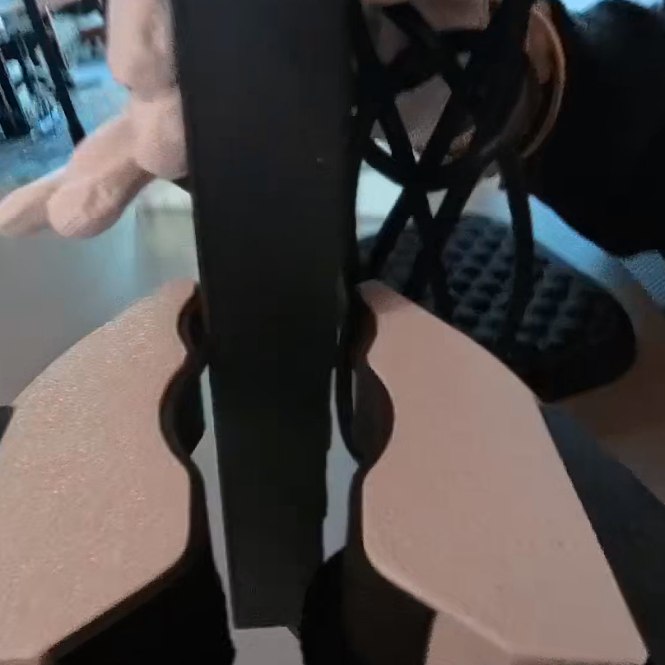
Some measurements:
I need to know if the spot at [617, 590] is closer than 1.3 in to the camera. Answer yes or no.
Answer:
no
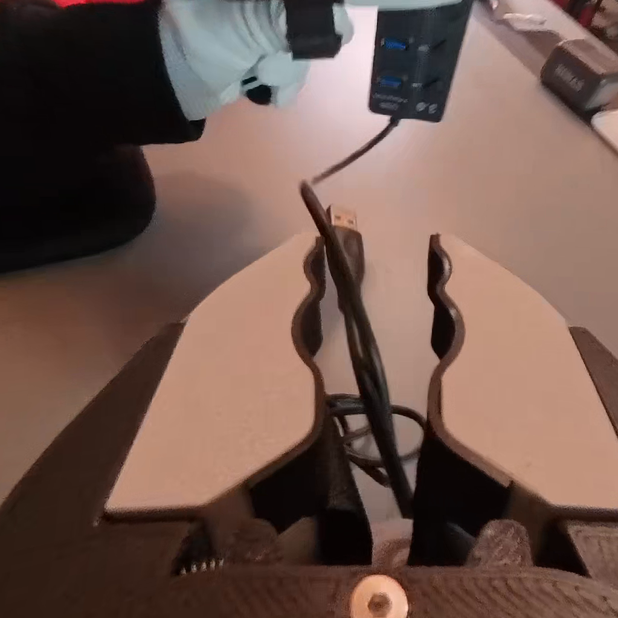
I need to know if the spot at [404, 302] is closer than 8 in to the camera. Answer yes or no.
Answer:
no
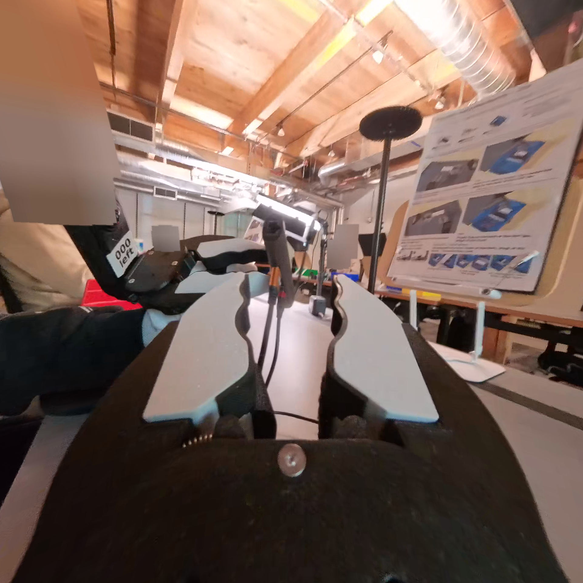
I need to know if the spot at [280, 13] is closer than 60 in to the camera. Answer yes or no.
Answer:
no
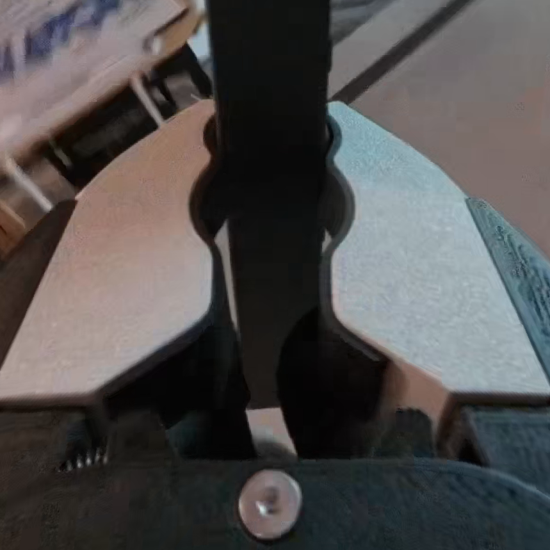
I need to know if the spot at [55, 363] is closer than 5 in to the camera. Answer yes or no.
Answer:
yes
